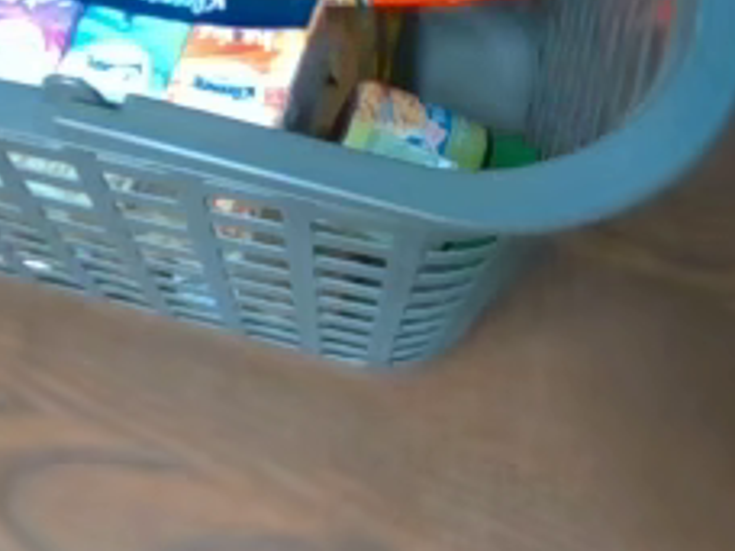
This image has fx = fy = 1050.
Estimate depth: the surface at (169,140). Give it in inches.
11.1
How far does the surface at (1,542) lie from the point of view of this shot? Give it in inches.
19.8
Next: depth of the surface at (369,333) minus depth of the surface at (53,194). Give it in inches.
3.3
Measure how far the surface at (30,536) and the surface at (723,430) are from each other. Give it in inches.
13.5
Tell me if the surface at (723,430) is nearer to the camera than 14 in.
No.
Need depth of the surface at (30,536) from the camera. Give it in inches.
19.9
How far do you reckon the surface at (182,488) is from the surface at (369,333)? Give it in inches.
5.3
